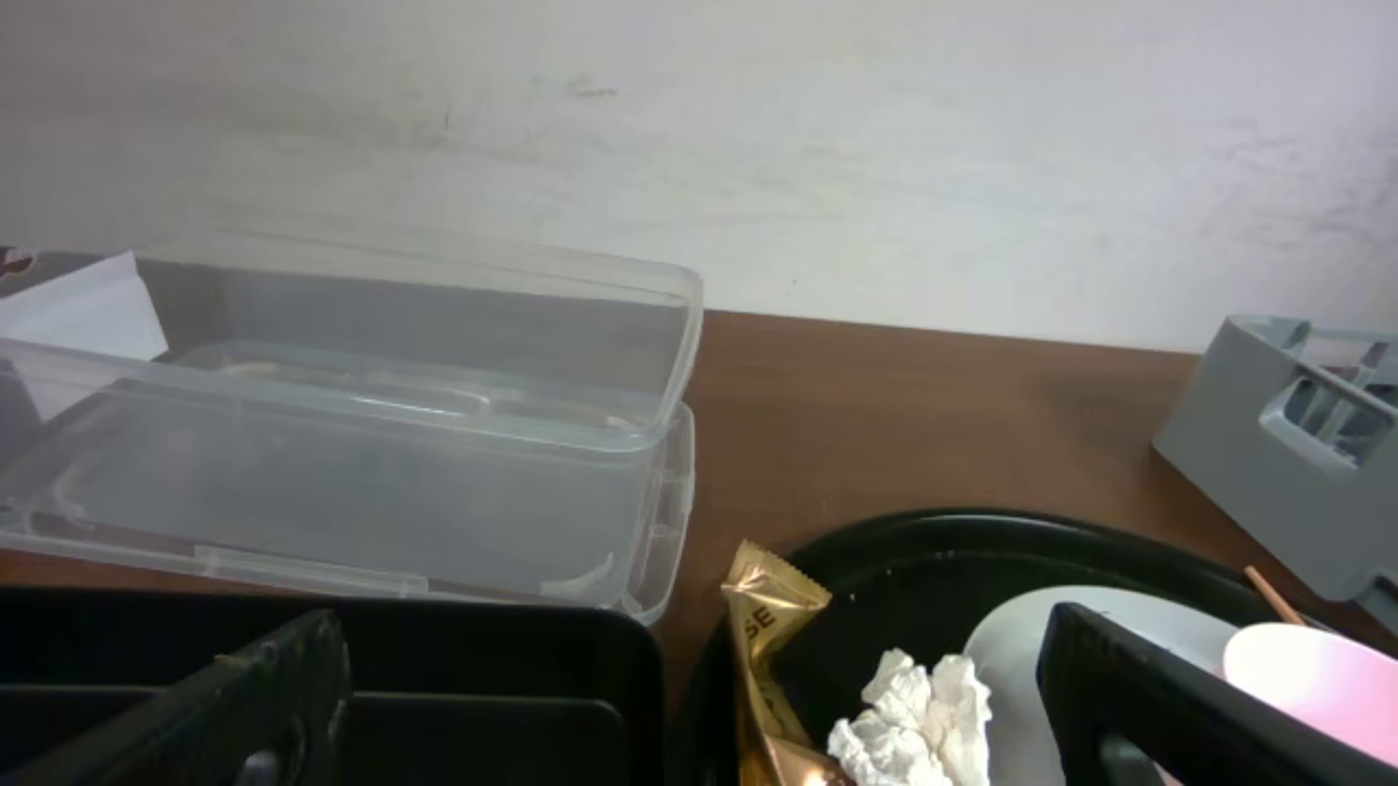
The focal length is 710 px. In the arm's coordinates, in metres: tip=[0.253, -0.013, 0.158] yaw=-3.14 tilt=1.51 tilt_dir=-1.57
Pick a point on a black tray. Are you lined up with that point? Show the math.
Black tray: at (507, 691)
Where the gripper would land, going straight down: below the picture
Error right in the picture ≈ -0.054 m
Error up in the picture ≈ 0.114 m
Picture right, in the arm's axes = (cos(yaw), sin(yaw)) = (cos(-3.14), sin(-3.14)) = (-1.000, -0.002)
Picture up, in the arm's axes = (-sin(yaw), cos(yaw)) = (0.002, -1.000)
Move = error right × picture right + error up × picture up = -0.054 × (-1.000, -0.002) + 0.114 × (0.002, -1.000) = (0.054, -0.114) m
Goal = tip + move = (0.253, -0.013) + (0.054, -0.114) = (0.307, -0.127) m
Distance to move = √(0.054² + (-0.114)²) = 0.126 m
Lined up (within 0.02 m)? 0.126 ≥ 0.02, so no
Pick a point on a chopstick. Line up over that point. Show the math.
Chopstick: at (1274, 599)
Where the gripper would land, going straight down: below the picture
Error right in the picture ≈ 0.301 m
Error up in the picture ≈ 0.187 m
Picture right, in the arm's axes = (cos(yaw), sin(yaw)) = (cos(-3.14), sin(-3.14)) = (-1.000, -0.002)
Picture up, in the arm's axes = (-sin(yaw), cos(yaw)) = (0.002, -1.000)
Move = error right × picture right + error up × picture up = 0.301 × (-1.000, -0.002) + 0.187 × (0.002, -1.000) = (-0.301, -0.188) m
Goal = tip + move = (0.253, -0.013) + (-0.301, -0.188) = (-0.048, -0.201) m
Distance to move = √((-0.301)² + (-0.188)²) = 0.355 m
Lined up already (within 0.02 m)? 0.355 ≥ 0.02, so no
